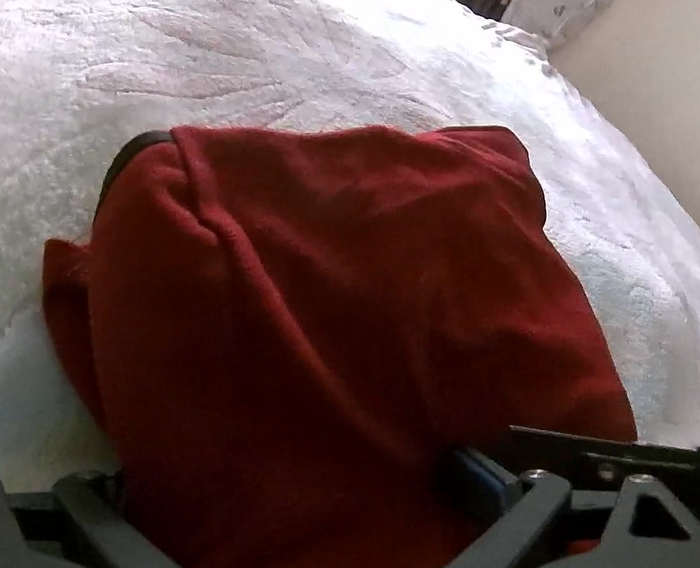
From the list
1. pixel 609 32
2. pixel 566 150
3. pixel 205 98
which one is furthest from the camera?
pixel 609 32

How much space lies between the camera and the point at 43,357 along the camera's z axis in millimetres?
114

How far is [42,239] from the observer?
134 mm

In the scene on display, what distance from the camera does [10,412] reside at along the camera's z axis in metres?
0.099

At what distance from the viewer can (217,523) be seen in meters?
0.094

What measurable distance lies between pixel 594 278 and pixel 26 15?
0.414 m

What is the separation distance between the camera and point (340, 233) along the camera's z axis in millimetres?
138

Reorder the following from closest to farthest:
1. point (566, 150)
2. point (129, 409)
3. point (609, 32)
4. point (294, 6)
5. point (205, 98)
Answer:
point (129, 409) < point (205, 98) < point (294, 6) < point (566, 150) < point (609, 32)

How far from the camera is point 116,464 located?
10.6 centimetres

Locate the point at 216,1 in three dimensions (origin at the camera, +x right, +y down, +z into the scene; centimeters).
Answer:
(-10.1, -23.1, 32.6)

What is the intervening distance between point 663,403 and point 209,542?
11.30 inches

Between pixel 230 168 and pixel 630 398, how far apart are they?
0.799ft

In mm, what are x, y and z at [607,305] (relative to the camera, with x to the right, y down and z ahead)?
(175, 11, 291)

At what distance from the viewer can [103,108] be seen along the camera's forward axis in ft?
0.611

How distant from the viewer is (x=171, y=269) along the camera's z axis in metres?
0.101

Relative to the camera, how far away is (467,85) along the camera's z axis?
49.4cm

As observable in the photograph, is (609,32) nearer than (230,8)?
No

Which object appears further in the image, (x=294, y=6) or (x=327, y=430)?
(x=294, y=6)

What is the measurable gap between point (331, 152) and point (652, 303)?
305 mm

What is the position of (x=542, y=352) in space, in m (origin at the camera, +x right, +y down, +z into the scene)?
(0.068, 0.023, 0.159)

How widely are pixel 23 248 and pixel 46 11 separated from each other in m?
0.210

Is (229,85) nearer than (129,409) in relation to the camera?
No

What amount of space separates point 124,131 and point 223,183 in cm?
9.7
